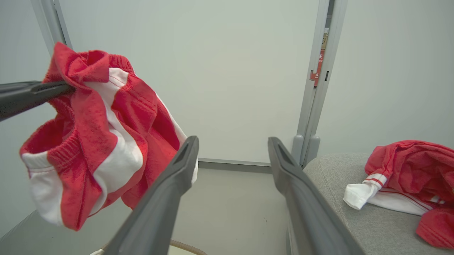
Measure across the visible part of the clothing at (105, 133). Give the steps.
True size ≈ 16.3 cm
Endpoints: (74, 229), (129, 63)
Apparent size = √((129 − 74)² + (229 − 63)²) = 175 px
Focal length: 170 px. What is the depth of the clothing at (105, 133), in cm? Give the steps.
Depth = focal length × true size / apparent size = 170 × 16.3 / 175 = 15.8 cm
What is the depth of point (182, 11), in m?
0.599
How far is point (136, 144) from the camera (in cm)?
17.5
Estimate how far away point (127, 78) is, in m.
0.167
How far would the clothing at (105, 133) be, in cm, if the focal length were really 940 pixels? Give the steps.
Depth = focal length × true size / apparent size = 940 × 16.3 / 175 = 87.6 cm
